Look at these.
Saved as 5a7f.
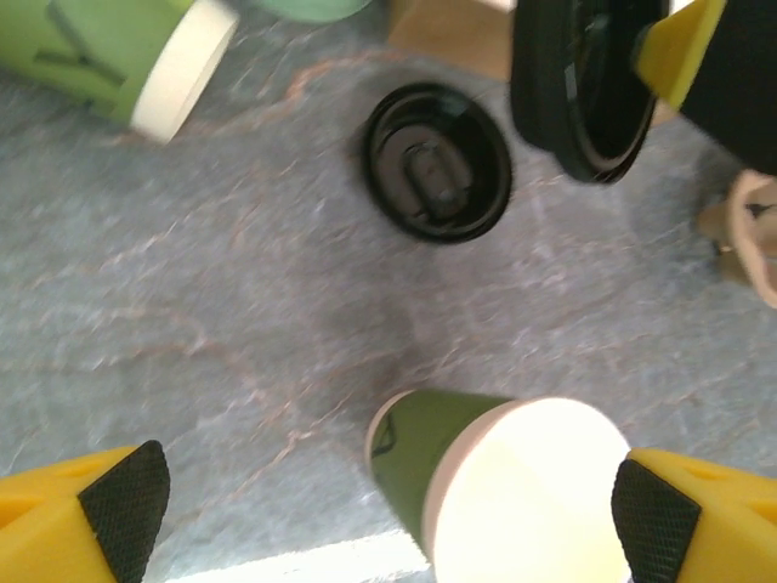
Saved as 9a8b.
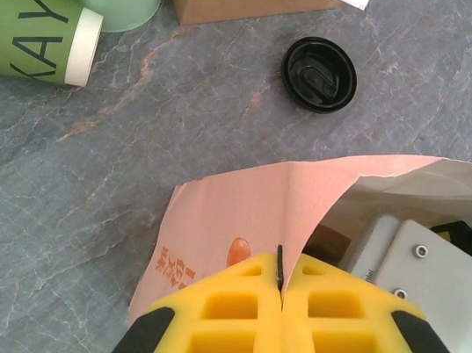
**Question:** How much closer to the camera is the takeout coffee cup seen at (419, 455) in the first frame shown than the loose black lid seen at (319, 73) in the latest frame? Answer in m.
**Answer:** 0.223 meters

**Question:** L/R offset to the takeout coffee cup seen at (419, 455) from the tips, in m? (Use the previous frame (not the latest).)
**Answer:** right by 0.012 meters

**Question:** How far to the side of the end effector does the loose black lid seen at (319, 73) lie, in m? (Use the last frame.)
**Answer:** right by 0.044 meters

